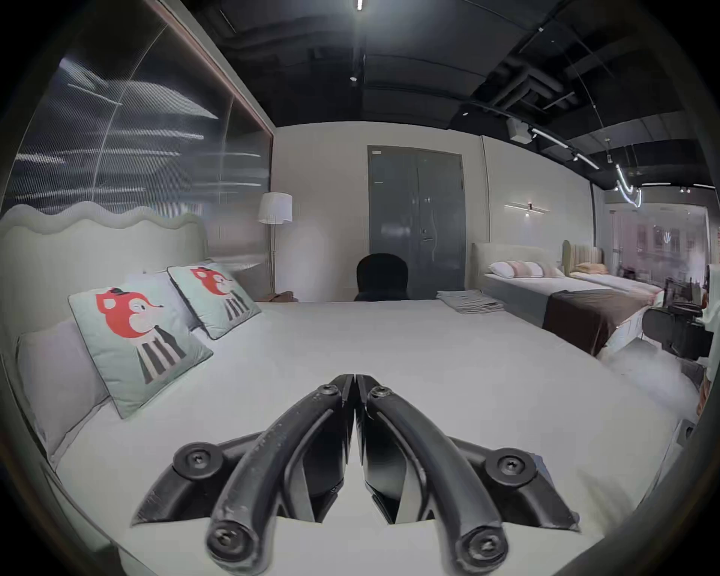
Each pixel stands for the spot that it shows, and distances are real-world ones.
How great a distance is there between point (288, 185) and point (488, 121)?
3.522 meters

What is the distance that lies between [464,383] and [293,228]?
2710 millimetres

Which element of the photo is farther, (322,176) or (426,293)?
(426,293)

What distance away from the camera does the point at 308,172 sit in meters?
2.589

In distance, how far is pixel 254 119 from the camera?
185.3 centimetres

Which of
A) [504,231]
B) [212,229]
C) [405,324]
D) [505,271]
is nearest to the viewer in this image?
[405,324]

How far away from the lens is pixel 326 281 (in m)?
2.841

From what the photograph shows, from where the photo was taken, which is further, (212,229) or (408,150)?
(408,150)

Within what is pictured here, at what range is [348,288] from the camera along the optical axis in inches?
113.82

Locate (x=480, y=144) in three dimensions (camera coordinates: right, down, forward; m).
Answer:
(1.930, -2.318, 2.580)

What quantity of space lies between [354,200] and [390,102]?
56.88 inches

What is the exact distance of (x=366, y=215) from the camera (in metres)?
2.745

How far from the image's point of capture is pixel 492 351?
0.632m

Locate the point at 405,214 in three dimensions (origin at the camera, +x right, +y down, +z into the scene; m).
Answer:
(0.614, -1.002, 2.769)

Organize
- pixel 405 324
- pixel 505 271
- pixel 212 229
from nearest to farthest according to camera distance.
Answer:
pixel 405 324
pixel 212 229
pixel 505 271

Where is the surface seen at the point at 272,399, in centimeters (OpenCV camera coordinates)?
(-21.4, 27.1, 44.4)

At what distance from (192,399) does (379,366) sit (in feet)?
1.762

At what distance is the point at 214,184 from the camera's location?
139.1 centimetres

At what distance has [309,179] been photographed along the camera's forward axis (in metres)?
2.606

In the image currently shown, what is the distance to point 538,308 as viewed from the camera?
1.571 meters

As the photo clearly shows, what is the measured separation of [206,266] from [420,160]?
292.8 centimetres

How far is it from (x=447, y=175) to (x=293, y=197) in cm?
222.6
